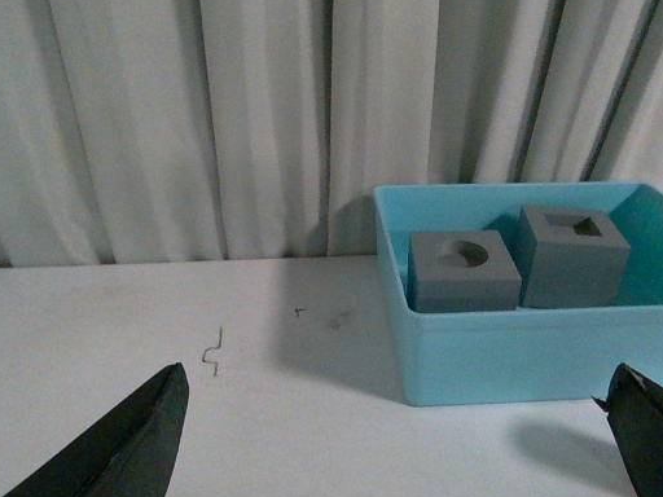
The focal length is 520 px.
Operator: Work out how far the spot at (503,146) is from the spot at (543,295). [inches]
Robot: Around 6.8 in.
Operator: Checking: how far is the spot at (503,146) from my camera right now? [inches]
Robot: Somewhere near 22.7 in.
Operator: Looking at this photo, what's the depth of the spot at (543,295)? [inches]
Robot: Looks like 20.7 in.
Operator: What's the distance between the spot at (20,187) and the spot at (193,307)? [inches]
Robot: They're about 9.1 in apart.
Operator: what depth is the spot at (20,187) at
[inches]
Robot: About 22.3 in.
Operator: What is the distance between the spot at (193,211) and the spot at (88,473), measured point to point? [inches]
Robot: 21.6 in or so.
Operator: From the camera's point of view, which is nearer: the spot at (88,473) or the spot at (193,307)?
Robot: the spot at (88,473)
Operator: I want to know how far the spot at (52,55) is from the camera. [inches]
Robot: That's 20.0 in.
